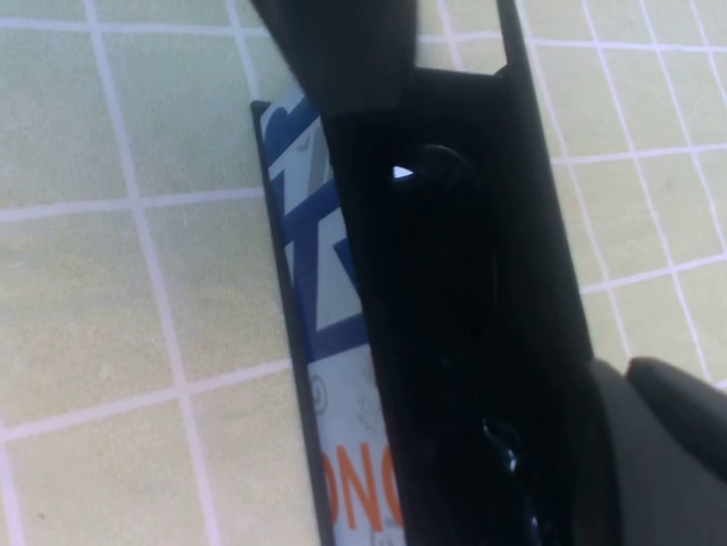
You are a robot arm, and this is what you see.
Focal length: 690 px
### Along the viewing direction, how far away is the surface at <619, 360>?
About 24.1 cm.

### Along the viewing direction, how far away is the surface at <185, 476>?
About 16.0 cm.

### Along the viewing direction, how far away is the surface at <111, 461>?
About 15.3 cm.

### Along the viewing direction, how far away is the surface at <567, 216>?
About 24.7 cm.

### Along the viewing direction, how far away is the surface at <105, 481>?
About 15.2 cm.

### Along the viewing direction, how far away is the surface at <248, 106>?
About 19.5 cm.

